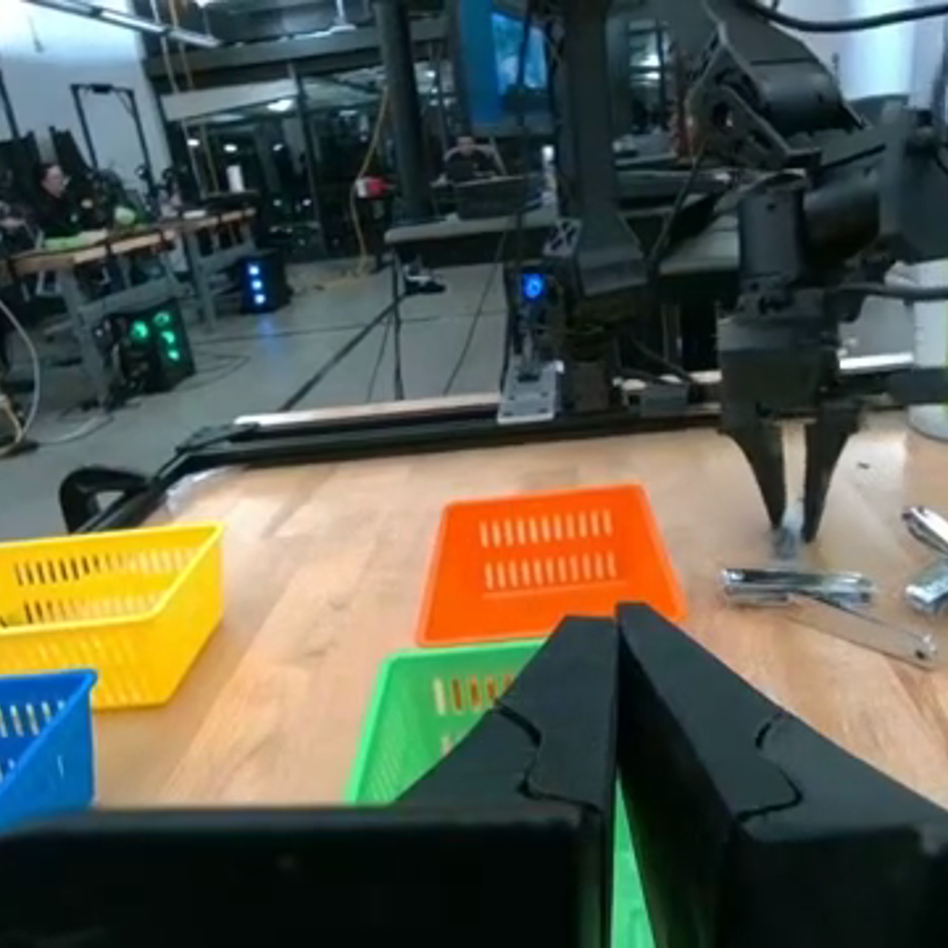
The left/right displacement of the yellow bin near (117,630) relative to the tool tip is 21 cm left.
Projected onto the approach axis, the distance from the fingertips to the yellow bin near (117,630) comes to 26 cm.
The separation between the fingertips and the orange bin near (551,556) measures 38 cm.
